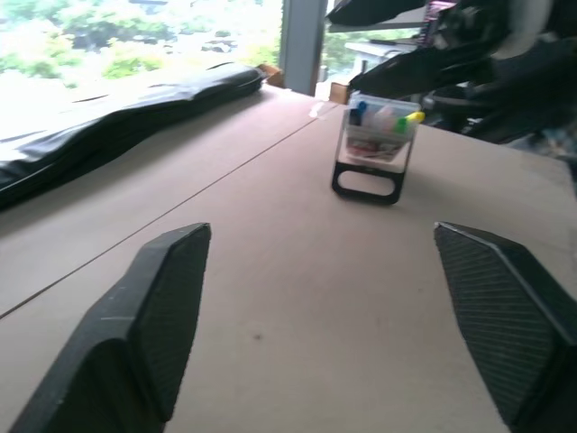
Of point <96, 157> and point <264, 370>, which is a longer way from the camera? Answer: Given point <96, 157> and point <264, 370>, the farther one from the lens is point <96, 157>.
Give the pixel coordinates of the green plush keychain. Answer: I don't see the green plush keychain anywhere in the frame.
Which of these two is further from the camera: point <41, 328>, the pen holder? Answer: In this photo, of point <41, 328> and the pen holder, the more distant one is the pen holder.
